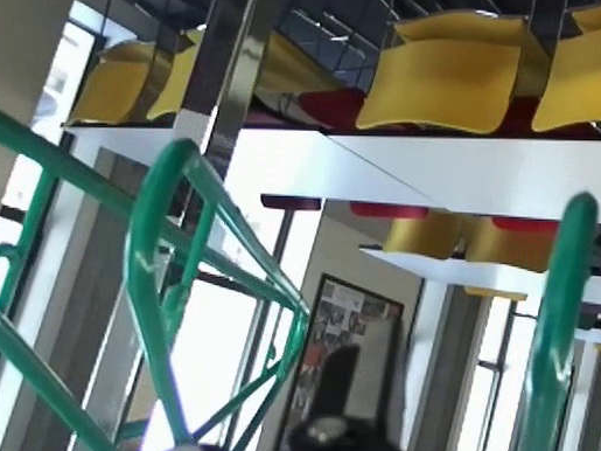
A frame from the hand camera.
What distance separates the spot at column 424, row 242 from the camera? Use m. Answer: 4.13
the spot at column 200, row 328 vs the spot at column 11, row 171, which is further away Answer: spot at column 200, row 328
Checking: how far is the spot at column 200, row 328 from the spot at column 393, row 6? Use m. Answer: 2.60
